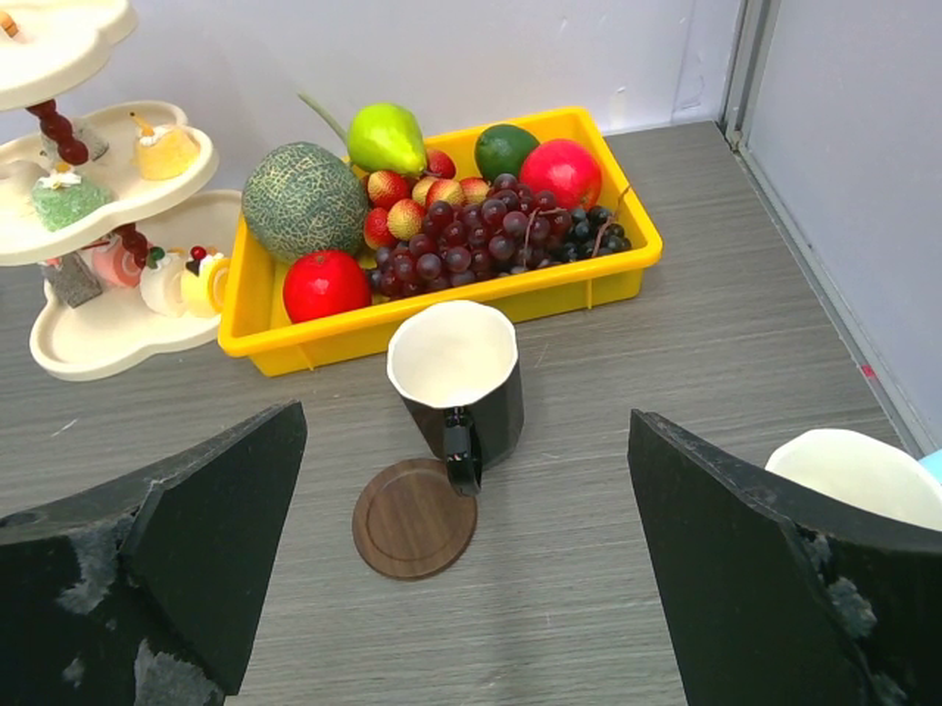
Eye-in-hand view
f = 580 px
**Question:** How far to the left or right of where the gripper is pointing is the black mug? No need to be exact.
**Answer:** left by 12 mm

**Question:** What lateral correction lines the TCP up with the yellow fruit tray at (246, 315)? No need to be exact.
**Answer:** left by 198 mm

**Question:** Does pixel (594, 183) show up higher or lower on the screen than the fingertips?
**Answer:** higher

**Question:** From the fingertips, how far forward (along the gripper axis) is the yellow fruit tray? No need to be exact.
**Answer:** 267 mm

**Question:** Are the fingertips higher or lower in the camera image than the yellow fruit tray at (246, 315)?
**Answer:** lower

